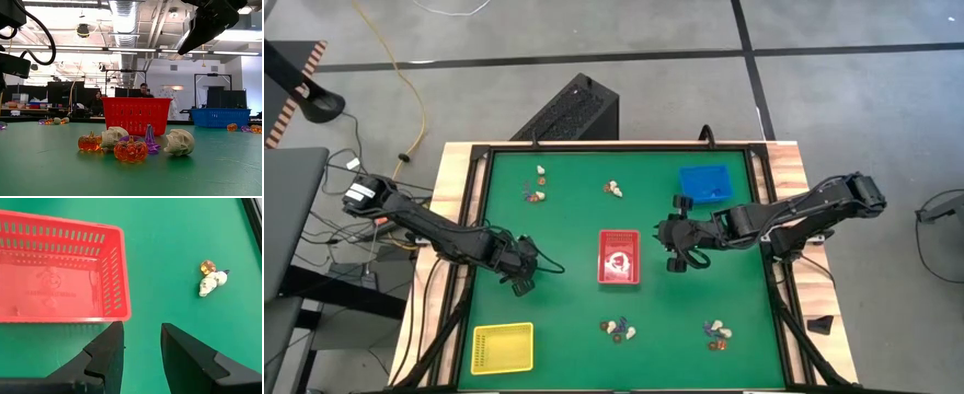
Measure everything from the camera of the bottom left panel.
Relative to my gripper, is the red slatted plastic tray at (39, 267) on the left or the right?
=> left
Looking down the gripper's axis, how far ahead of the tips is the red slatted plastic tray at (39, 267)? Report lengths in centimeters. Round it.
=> 18
